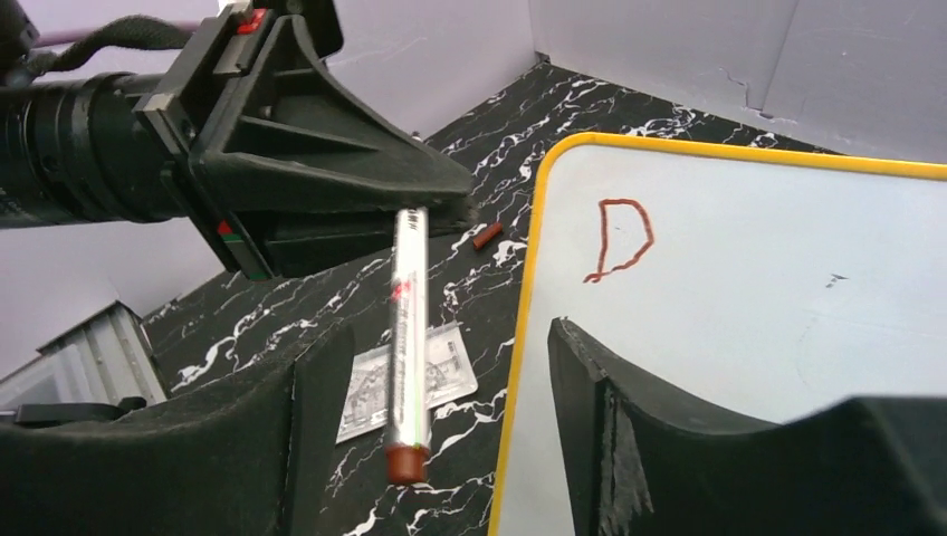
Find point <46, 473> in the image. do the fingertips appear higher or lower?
higher
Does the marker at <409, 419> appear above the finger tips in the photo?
no
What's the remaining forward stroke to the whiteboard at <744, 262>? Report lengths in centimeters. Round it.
6 centimeters
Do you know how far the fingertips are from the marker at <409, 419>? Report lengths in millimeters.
39 millimeters
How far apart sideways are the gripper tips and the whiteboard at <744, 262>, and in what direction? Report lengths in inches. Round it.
right by 5 inches
